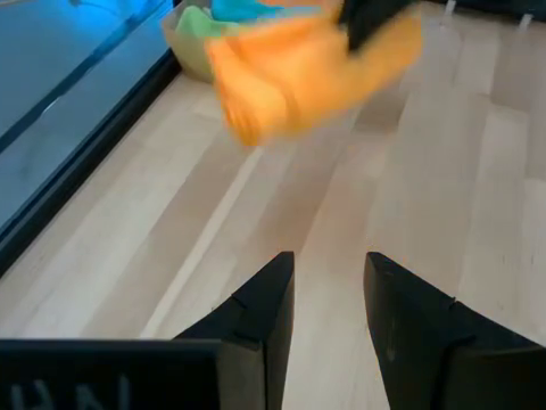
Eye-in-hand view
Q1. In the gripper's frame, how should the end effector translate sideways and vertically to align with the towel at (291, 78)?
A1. 1.4 cm to the left / 5.4 cm up.

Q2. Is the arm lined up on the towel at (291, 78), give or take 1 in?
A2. No.

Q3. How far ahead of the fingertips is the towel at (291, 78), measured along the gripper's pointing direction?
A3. 15.8 cm.

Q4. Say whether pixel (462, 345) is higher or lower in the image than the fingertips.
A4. Lower.

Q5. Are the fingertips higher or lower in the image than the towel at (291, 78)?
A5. Lower.

